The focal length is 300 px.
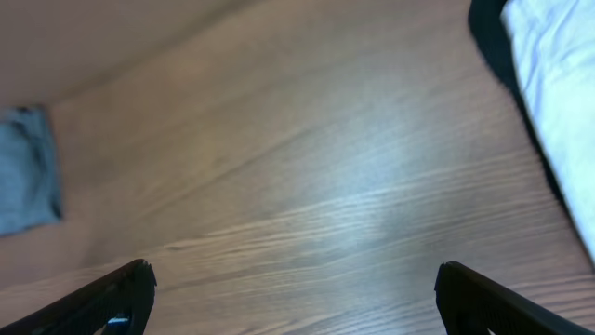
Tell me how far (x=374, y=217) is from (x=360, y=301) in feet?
0.408

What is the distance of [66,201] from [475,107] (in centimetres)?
79.0

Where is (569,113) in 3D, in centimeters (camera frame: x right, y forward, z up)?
(30.9, 33.6, 6.0)

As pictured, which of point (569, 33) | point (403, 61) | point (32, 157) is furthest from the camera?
point (32, 157)

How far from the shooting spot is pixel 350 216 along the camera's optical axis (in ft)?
1.475

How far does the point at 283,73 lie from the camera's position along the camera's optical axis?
0.503m

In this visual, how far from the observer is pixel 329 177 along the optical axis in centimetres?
46.5

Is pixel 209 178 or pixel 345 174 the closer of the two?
pixel 345 174

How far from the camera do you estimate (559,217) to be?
36.8 centimetres

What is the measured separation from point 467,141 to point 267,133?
0.975 feet

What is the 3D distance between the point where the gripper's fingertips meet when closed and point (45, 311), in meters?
0.061

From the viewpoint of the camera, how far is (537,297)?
36.9cm

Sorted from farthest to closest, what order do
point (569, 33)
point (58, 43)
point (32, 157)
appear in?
point (32, 157) → point (58, 43) → point (569, 33)

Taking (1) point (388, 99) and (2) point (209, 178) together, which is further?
(2) point (209, 178)

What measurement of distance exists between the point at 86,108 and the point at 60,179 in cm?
16.6

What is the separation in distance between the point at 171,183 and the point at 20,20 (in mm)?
326

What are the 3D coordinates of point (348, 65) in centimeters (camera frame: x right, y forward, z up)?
(8.3, 46.9, 15.7)

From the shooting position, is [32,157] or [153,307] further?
[32,157]

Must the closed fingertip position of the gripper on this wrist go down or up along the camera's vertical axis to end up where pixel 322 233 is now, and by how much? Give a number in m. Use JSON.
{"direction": "down", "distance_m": 0.067}

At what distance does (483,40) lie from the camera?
0.404m

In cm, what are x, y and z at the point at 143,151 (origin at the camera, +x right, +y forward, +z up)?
(-29.5, 58.6, 2.9)

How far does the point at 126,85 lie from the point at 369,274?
58.3 centimetres

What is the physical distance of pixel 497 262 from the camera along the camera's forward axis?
0.385m

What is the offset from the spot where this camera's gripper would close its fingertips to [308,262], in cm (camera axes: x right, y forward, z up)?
(2.1, 37.0, -11.4)

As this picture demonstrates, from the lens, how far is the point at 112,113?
61.9 centimetres

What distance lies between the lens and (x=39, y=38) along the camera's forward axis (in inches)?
19.12

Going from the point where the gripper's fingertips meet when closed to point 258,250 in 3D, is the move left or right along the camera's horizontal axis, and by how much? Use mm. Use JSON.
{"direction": "left", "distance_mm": 58}
